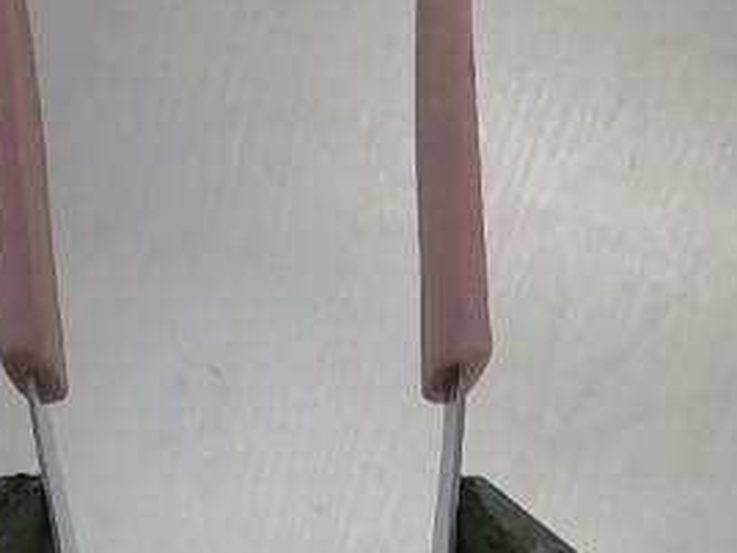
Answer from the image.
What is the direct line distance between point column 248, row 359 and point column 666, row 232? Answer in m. I get 0.137 m.
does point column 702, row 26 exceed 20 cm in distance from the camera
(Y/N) Y.
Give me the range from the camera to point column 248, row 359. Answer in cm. Looks like 38.0 cm.
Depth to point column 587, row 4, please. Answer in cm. 36.5 cm.
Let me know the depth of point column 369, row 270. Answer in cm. Depth: 37.7 cm.
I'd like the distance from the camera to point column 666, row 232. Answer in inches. Depth: 15.1 in.
